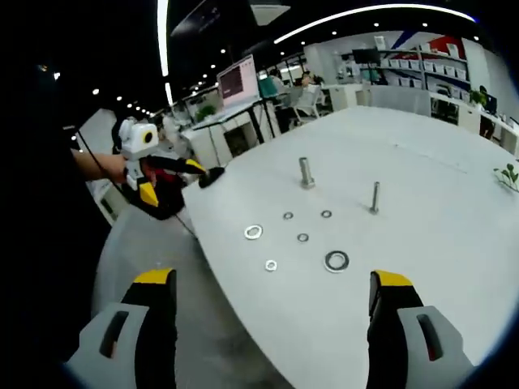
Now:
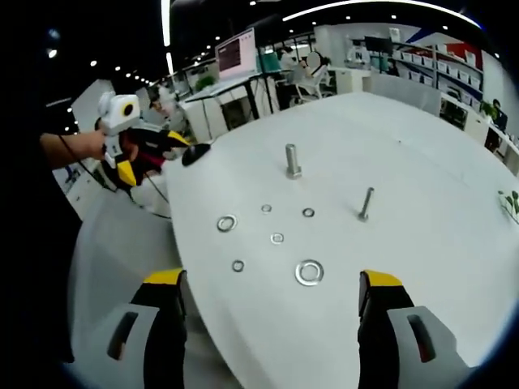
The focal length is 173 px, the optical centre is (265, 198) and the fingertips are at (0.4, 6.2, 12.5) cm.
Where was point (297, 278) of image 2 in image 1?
[326, 268]
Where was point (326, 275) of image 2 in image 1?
[351, 262]
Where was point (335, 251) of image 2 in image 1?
[355, 241]
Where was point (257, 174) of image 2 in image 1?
[274, 188]
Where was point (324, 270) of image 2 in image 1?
[349, 258]
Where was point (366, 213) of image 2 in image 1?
[376, 207]
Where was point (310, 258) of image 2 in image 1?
[335, 250]
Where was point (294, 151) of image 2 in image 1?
[307, 164]
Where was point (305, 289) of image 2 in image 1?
[333, 277]
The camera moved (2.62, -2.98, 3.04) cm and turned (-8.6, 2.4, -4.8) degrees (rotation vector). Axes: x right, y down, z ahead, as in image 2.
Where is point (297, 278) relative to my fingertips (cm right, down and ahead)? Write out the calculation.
In image 1: (326, 268)
Lens distortion: small
With the camera's turn undone = (326, 268) rotated by (8.6, -2.4, 4.8) degrees = (311, 243)
Parallax in y = 243 − 278 = -35 px
Pixels from centre = 243 − 198 = 45 px
Depth = (focal length × move down − pixels from centre × move ahead) ÷ parallax = (173 × (-2.98) − 45 × 3.04) ÷ (-35) = (-515.54 − 136.8) ÷ (-35) = -652.34 ÷ (-35) = 18.6 cm
Right of the camera ≈ 3.9 cm
Down from the camera ≈ 9.4 cm
From the fingertips = (right, down, depth) − fingertips = (3.9, 9.4, 18.6) − (0.4, 6.2, 12.5) = (3.5, 3.2, 6.1) cm
If I closed now, would that point be between the fingertips? no
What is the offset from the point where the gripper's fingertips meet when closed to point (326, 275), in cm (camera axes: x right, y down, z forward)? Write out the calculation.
In image 1: (351, 262)
Lens distortion: large, but it has little effect on this depth
With the camera's turn undone = (351, 262) rotated by (8.6, -2.4, 4.8) degrees = (334, 239)
Parallax in y = 239 − 275 = -36 px
Pixels from centre = 239 − 198 = 41 px
Depth = (focal length × move down − pixels from centre × move ahead) ÷ parallax = (173 × (-2.98) − 41 × 3.04) ÷ (-36) = (-515.54 − 124.64) ÷ (-36) = -640.18 ÷ (-36) = 17.8 cm
Right of the camera ≈ 7.2 cm
Down from the camera ≈ 9.0 cm
From the fingertips = (right, down, depth) − fingertips = (7.2, 9.0, 17.8) − (0.4, 6.2, 12.5) = (6.8, 2.8, 5.3) cm
If I closed now, would that point be between the fingertips? no
